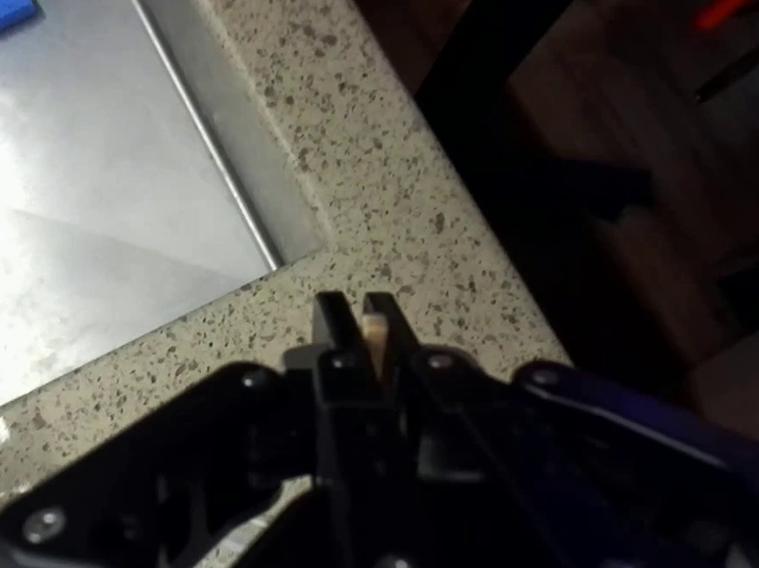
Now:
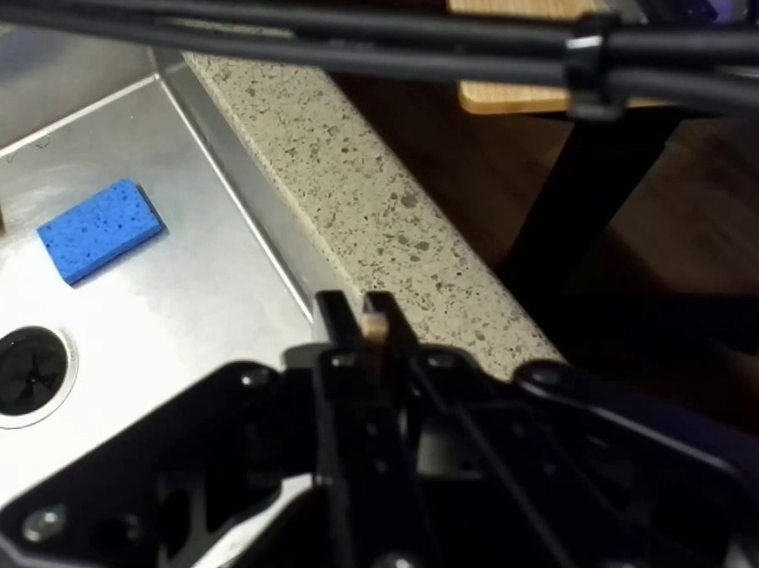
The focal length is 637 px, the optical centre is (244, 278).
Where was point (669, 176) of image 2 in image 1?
[573, 42]
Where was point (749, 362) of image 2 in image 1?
[607, 229]
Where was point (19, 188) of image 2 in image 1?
out of view
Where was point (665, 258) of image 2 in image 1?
[555, 124]
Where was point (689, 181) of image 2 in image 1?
[590, 48]
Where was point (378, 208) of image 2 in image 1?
out of view
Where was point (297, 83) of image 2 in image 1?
out of view
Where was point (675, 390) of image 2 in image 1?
[540, 249]
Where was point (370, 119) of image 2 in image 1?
out of view
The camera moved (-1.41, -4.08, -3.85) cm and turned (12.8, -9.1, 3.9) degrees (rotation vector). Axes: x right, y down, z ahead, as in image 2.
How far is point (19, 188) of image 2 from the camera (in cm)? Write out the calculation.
In image 1: out of view, so can't triangulate
Depth by eye ≈ 70.5 cm
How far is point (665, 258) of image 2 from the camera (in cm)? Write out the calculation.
In image 1: (555, 124)
Lens distortion: small
With the camera's turn undone = (555, 124) rotated by (-12.8, 9.1, -3.9) degrees = (671, 236)
Disparity in y = 236 - 258 = -22 px
Pixels from centre = 236 - 278 = -42 px
Depth = (focal length × move down - pixels from centre × move ahead) / disparity = (637 × (-4.08) - (-42) × (-3.85)) / (-22) = (-2598.96 - 161.7) / (-22) = -2760.66 / (-22) = 125.5 cm
